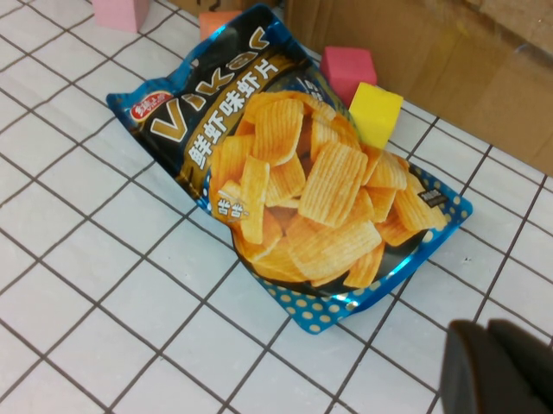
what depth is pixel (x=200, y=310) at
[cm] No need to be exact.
31 cm
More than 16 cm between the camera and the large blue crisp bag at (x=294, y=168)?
yes
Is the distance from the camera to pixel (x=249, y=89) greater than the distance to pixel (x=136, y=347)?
yes
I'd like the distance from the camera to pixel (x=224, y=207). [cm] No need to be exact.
33 cm
